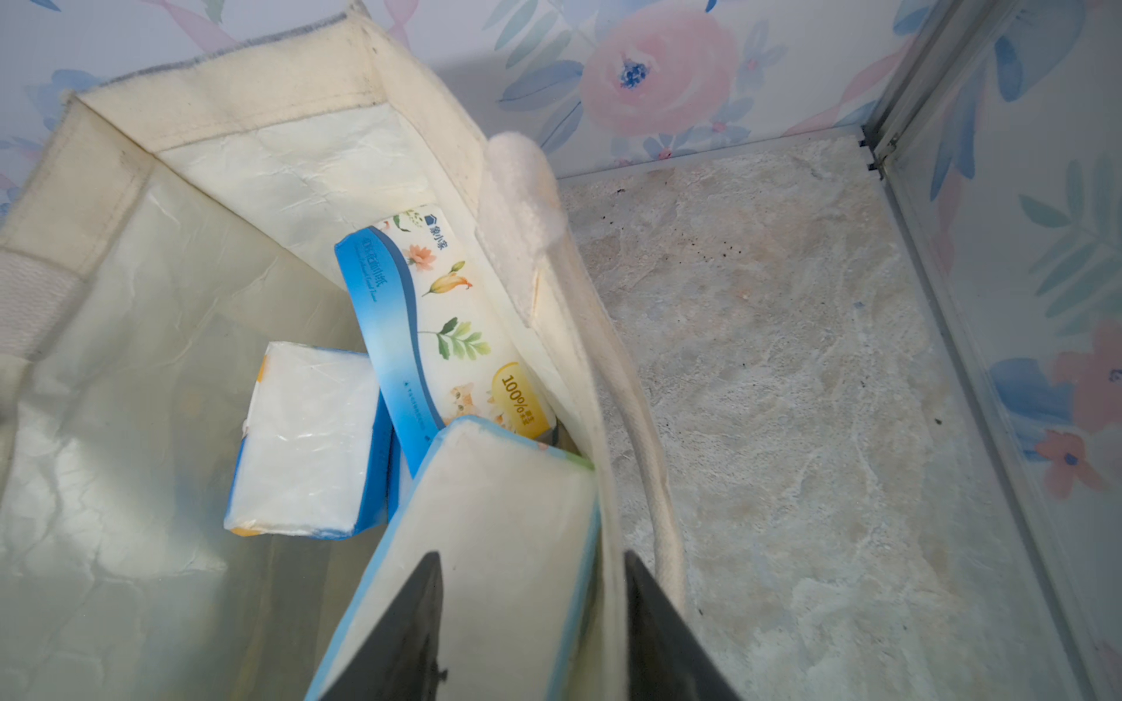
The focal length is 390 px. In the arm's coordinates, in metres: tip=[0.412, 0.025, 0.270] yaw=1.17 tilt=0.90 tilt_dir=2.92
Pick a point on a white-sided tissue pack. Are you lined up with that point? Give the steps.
White-sided tissue pack: at (313, 458)
Where the gripper would land if it went straight down: (549, 571)
Gap right in the image ≈ -0.138 m
Gap up in the image ≈ 0.042 m
Image right, in the arm's axes = (cos(yaw), sin(yaw)) = (cos(1.17), sin(1.17)) = (0.390, 0.921)
Image up, in the arm's axes = (-sin(yaw), cos(yaw)) = (-0.921, 0.390)
Move = gap right × image right + gap up × image up = -0.138 × (0.390, 0.921) + 0.042 × (-0.921, 0.390) = (-0.093, -0.111) m
Target = tip + move = (0.412, 0.025) + (-0.093, -0.111) = (0.319, -0.086) m
Length of the move = √((-0.093)² + (-0.111)²) = 0.145 m
Lined up (within 0.02 m)? 0.145 ≥ 0.02, so no
